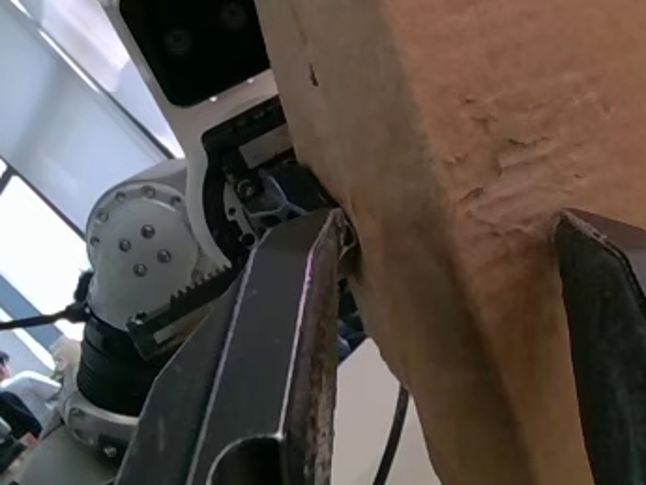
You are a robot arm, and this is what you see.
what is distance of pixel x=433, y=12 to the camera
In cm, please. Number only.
9.6
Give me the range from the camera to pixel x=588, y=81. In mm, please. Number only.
105
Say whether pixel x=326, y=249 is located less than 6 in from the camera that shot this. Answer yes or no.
yes
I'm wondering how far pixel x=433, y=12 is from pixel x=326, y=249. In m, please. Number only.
0.037
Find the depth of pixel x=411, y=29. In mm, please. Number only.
95
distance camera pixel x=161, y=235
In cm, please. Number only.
28.4
